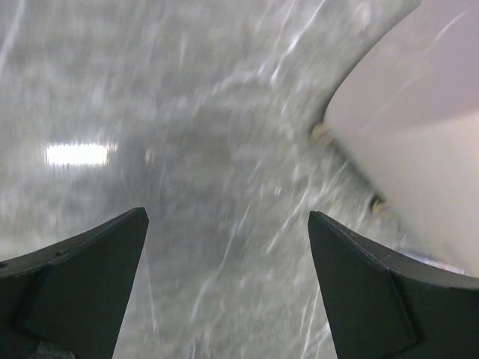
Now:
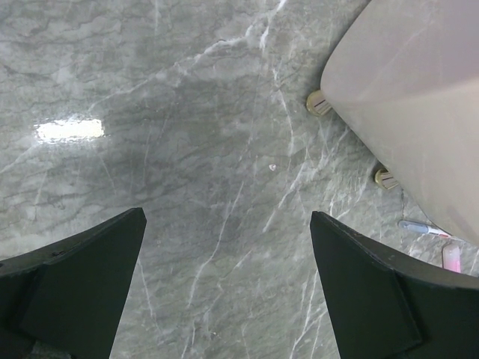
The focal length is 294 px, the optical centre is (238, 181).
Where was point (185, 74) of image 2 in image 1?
[204, 102]
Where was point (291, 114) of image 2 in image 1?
[296, 143]
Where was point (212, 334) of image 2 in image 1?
[212, 352]
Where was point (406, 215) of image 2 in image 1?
[403, 245]
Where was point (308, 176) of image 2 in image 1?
[311, 202]
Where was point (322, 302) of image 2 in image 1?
[321, 327]
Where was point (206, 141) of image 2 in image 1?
[218, 164]
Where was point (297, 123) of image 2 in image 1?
[302, 151]
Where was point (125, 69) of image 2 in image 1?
[151, 95]
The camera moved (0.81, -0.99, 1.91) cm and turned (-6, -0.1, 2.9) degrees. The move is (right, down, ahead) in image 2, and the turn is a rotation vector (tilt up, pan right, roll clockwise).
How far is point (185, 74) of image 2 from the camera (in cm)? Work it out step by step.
In image 1: (204, 102)
Lens distortion: small
Corrected for the turn = (204, 102) rotated by (6, 0.1, -2.9) degrees = (198, 70)
Disparity in x = 198 - 185 = 13 px
Pixels from centre = 198 - 238 = -40 px
Depth = (focal length × move right - pixels from centre × move ahead) / disparity = (294 × 0.81 - (-40) × 1.91) / 13 = (238.14 - (-76.4)) / 13 = 314.54 / 13 = 24.2 cm
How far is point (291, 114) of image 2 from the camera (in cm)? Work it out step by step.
In image 1: (296, 143)
Lens distortion: small
Corrected for the turn = (296, 143) rotated by (6, 0.1, -2.9) degrees = (295, 108)
Disparity in y = 108 - 114 = -6 px, too small to triangulate
Depth by eye ≈ 29.0 cm
